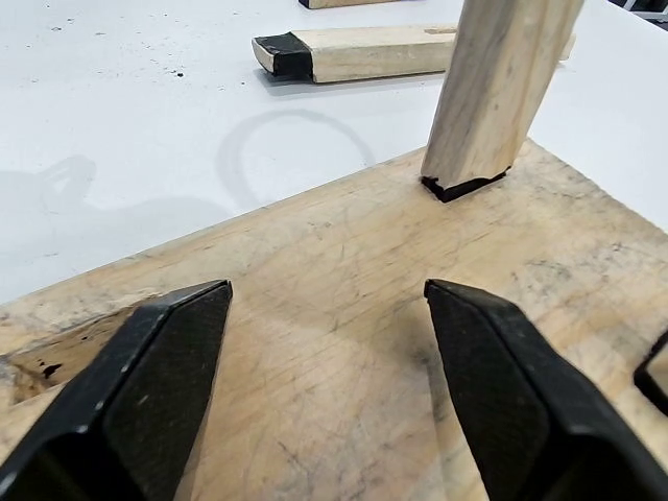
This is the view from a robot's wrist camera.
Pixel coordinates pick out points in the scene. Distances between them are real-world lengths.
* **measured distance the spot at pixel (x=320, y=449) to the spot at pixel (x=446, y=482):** 34 mm
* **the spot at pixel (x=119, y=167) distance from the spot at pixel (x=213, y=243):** 79 mm
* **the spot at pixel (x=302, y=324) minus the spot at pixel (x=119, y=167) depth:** -52 mm
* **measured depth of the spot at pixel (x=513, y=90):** 116 mm
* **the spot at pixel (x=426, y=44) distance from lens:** 211 mm
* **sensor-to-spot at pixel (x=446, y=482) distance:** 82 mm
